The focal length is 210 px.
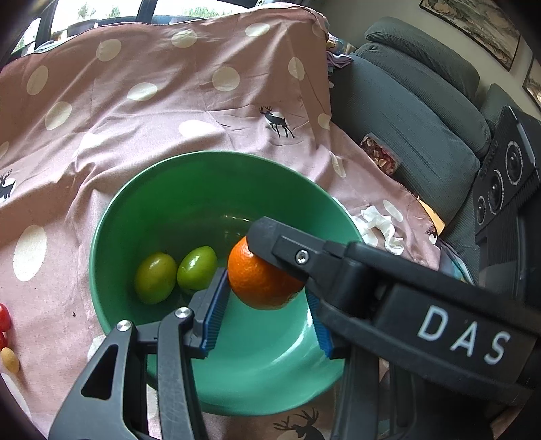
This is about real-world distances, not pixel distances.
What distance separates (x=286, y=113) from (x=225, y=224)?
374 millimetres

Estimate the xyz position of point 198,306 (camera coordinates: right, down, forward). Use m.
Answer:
(-0.032, 0.037, 0.082)

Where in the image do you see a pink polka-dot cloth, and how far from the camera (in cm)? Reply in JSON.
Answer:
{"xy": [169, 101], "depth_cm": 34.2}

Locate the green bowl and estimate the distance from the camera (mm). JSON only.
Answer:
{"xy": [162, 189], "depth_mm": 160}

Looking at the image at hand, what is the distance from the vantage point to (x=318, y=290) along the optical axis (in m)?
0.065

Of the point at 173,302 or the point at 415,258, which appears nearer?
the point at 173,302

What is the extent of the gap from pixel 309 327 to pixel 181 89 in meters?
0.492

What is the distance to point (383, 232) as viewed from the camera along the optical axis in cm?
33.7

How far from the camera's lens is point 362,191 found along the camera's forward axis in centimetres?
43.5

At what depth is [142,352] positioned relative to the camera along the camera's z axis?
0.060 m

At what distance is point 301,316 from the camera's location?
0.584 feet

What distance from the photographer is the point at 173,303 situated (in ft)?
0.491

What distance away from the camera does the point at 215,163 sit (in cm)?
18.6

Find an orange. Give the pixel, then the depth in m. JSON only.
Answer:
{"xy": [264, 281], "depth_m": 0.096}

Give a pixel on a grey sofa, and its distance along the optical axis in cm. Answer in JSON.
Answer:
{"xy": [423, 108], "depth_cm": 48.2}

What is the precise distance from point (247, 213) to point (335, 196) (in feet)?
0.664

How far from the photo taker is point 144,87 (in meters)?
0.312

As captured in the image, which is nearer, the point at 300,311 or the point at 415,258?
the point at 300,311

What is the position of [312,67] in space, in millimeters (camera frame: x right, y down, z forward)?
(113, -425, 450)

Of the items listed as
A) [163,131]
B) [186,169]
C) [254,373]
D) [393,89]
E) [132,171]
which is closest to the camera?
[254,373]

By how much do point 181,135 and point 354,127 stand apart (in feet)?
1.599
